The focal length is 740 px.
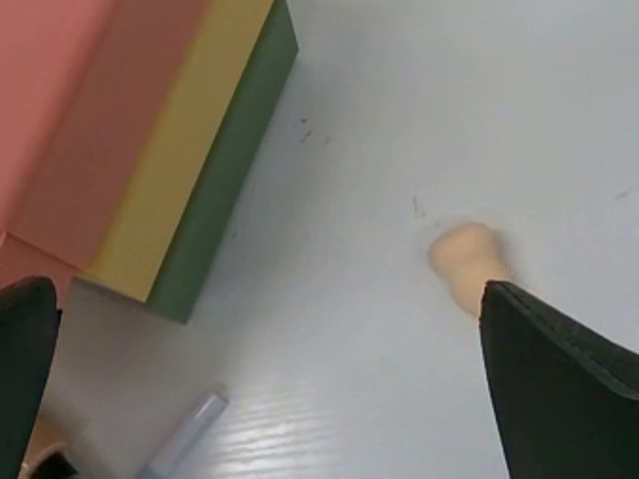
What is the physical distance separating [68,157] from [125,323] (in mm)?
213

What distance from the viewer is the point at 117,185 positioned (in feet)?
1.020

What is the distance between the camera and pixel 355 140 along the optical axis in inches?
18.77

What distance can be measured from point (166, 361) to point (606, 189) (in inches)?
11.21

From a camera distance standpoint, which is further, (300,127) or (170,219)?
(300,127)

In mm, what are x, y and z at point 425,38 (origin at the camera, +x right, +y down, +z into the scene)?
(70, -134, 490)

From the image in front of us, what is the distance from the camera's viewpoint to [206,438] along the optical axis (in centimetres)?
43.9

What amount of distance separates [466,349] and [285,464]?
0.123 m

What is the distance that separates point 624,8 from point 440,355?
255 millimetres

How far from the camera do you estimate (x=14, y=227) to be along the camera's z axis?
254mm

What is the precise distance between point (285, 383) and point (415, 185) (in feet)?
0.474

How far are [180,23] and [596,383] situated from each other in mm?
267

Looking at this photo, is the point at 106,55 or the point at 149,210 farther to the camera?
the point at 149,210

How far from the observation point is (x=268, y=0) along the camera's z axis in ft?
1.327

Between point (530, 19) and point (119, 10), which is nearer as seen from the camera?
point (119, 10)

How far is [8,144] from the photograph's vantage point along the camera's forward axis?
256 millimetres

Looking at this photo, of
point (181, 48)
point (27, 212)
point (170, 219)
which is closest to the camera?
point (27, 212)

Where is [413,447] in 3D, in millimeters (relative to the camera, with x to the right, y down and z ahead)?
(52, 116, 422)

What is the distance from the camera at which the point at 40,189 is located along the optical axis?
261 millimetres

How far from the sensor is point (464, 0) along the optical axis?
1.618 ft

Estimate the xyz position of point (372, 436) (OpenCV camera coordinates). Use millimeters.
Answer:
(30, 111, 427)

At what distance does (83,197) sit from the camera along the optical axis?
29.0 centimetres

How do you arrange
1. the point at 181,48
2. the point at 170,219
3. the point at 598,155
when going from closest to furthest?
the point at 181,48 → the point at 170,219 → the point at 598,155
